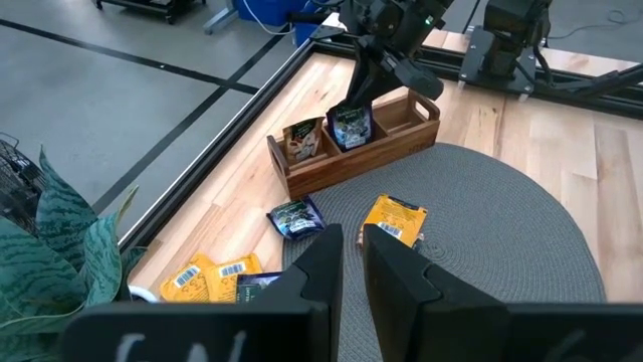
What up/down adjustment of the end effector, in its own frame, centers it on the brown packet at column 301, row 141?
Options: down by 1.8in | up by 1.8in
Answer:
down by 1.8in
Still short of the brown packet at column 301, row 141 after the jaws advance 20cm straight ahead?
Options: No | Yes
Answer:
Yes
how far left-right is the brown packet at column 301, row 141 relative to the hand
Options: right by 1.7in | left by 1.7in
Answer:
left by 1.7in
